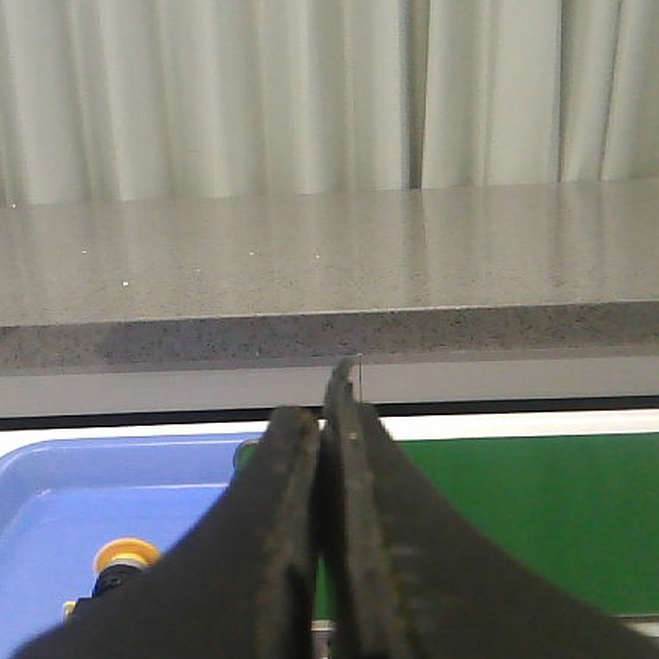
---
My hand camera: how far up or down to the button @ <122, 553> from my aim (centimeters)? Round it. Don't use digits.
twenty-one centimetres down
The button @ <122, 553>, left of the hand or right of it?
left
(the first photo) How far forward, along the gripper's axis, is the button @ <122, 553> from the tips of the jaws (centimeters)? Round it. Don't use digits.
twenty-four centimetres
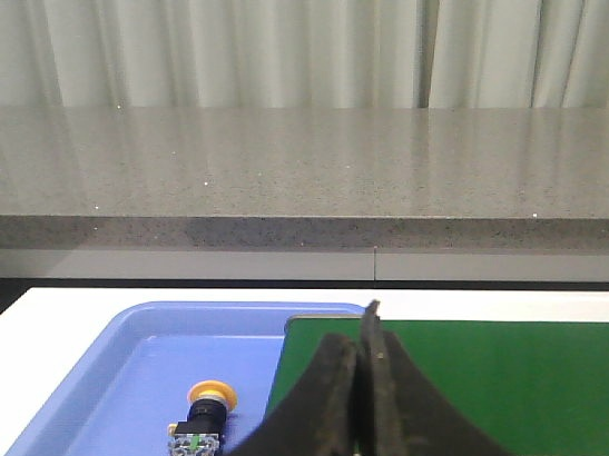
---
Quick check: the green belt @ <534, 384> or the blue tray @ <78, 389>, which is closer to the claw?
the green belt
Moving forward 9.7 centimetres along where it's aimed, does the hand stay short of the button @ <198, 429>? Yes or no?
yes
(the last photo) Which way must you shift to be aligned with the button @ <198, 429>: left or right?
left
